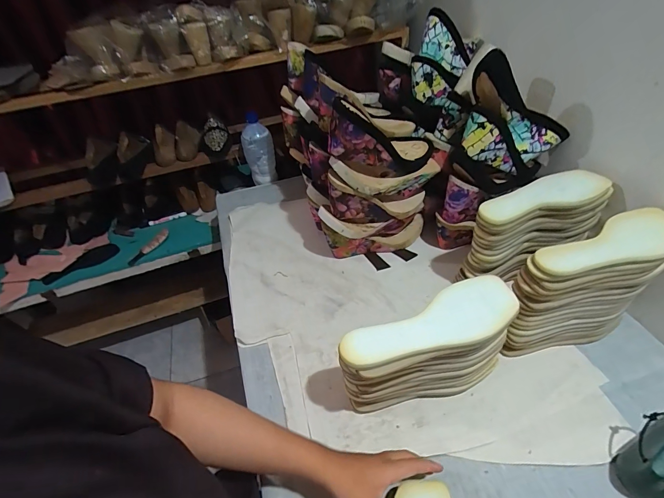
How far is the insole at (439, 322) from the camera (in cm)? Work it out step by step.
Opposite edges: (348, 363), (513, 292)
Physical size: about 22.6 cm
Apparent size = sqrt((513 - 348)^2 + (363 - 292)^2) = 180 px
Focal length: about 340 px
Distance = focal length * physical size / apparent size = 340 * 22.6 / 180 = 42.7 cm
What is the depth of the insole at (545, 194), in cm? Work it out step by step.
Opposite edges: (478, 211), (609, 179)
Physical size: about 22.7 cm
Apparent size = sqrt((609 - 478)^2 + (211 - 179)^2) = 135 px
Distance = focal length * physical size / apparent size = 340 * 22.7 / 135 = 57.2 cm
